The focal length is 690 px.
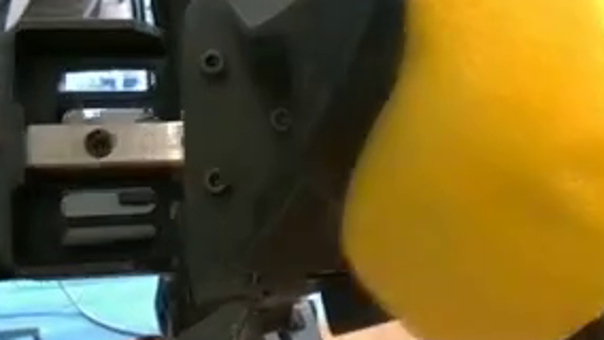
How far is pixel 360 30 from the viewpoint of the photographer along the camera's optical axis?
3.51 inches

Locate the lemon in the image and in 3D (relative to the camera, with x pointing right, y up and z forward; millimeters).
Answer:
[528, 126], at (26, 5, 79)

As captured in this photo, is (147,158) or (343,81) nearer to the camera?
(343,81)

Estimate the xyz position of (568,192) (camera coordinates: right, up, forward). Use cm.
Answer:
(3.2, -0.3, 8.0)

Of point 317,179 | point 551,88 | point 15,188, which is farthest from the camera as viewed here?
point 15,188

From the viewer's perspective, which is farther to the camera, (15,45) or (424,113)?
(15,45)

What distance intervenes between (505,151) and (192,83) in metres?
0.077

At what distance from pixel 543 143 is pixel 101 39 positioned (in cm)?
11.9

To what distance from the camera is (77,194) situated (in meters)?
0.158

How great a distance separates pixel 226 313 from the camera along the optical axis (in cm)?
9.8

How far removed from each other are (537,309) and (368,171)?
1.17 inches

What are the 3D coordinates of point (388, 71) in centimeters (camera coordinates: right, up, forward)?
(1.1, 1.3, 9.1)

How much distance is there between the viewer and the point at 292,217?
4.70 inches

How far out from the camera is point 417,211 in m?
0.090

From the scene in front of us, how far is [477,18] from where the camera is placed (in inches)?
3.23

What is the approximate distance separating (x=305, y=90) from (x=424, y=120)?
0.087ft

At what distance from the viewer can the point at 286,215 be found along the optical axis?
119mm

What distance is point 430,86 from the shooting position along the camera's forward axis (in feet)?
0.280
